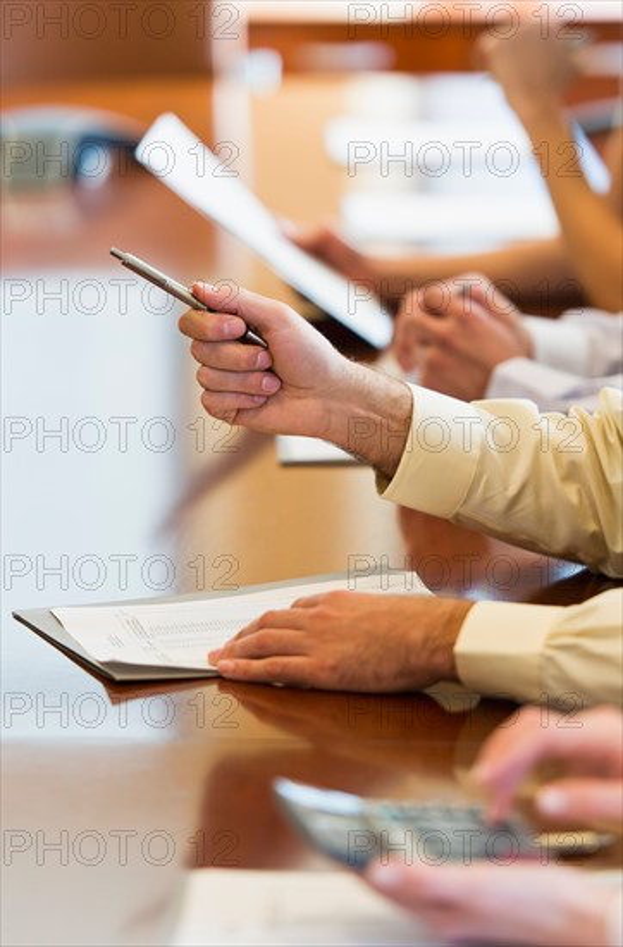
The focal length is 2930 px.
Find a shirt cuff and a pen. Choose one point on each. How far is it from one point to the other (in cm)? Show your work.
Shirt cuff: at (437, 455), depth: about 223.7 cm
Pen: at (176, 290), depth: about 209.7 cm
Offset across the image: about 22.6 cm
Depth offset = 223.7 - 209.7 = 14.0 cm
Distance = sqrt(offset across the image^2 + depth offset^2) = sqrt(22.6^2 + 14.0^2) = 26.6 cm
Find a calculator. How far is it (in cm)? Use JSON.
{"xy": [401, 830], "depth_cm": 166.1}
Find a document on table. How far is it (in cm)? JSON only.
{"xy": [197, 620], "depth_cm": 207.4}
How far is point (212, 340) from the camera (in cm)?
216.2
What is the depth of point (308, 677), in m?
1.947
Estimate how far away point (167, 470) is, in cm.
250.6
